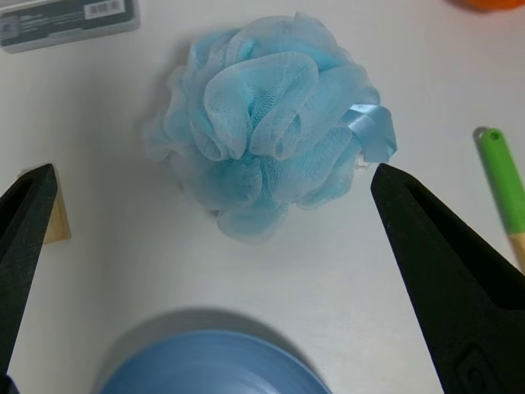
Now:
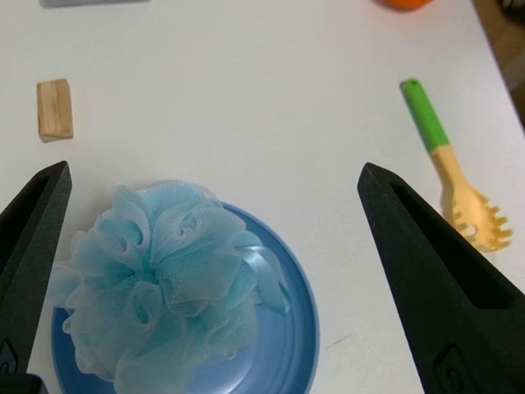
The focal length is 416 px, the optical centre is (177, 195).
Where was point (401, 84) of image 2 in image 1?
[476, 131]
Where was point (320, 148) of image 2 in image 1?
[365, 232]
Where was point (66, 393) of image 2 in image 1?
out of view
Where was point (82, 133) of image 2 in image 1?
[80, 231]
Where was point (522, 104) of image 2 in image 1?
out of view
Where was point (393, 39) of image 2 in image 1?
[467, 58]
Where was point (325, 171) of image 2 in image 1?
[372, 264]
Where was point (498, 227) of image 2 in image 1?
out of view
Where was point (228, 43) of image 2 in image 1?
hidden
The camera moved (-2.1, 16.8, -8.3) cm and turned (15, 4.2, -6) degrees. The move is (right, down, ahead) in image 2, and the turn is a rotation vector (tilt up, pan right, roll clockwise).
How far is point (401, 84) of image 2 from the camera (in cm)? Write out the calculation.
Match in image 1: (476, 131)
Lens distortion: small
With the camera's turn undone = (476, 131) rotated by (-15, -4.2, 6) degrees = (432, 270)
Disparity in y = 270 − 84 = 186 px
Pixels from centre = 270 − 195 = 75 px
Depth = (focal length × move down − pixels from centre × move ahead) / disparity = (416 × 16.8 − 75 × (-8.3)) / 186 = (6988.8 − (-622.5)) / 186 = 7611.3 / 186 = 40.9 cm
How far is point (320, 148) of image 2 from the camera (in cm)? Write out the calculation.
Match in image 1: (365, 232)
Lens distortion: small
With the camera's turn undone = (365, 232) rotated by (-15, -4.2, 6) degrees = (329, 363)
Disparity in y = 363 − 148 = 215 px
Pixels from centre = 363 − 195 = 168 px
Depth = (focal length × move down − pixels from centre × move ahead) / disparity = (416 × 16.8 − 168 × (-8.3)) / 215 = (6988.8 − (-1394.4)) / 215 = 8383.2 / 215 = 39.0 cm
